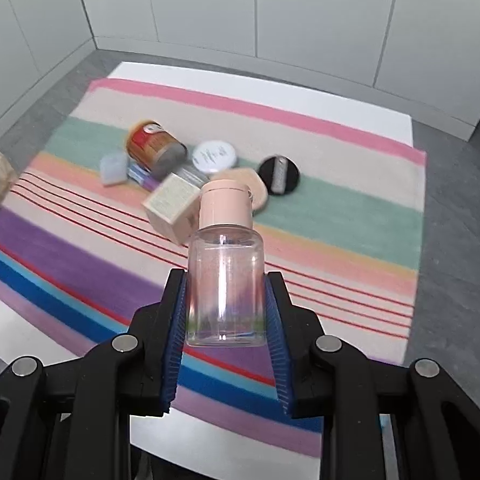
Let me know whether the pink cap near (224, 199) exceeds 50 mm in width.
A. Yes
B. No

B

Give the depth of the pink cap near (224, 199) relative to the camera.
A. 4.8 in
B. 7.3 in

A

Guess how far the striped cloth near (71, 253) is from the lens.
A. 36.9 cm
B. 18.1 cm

A

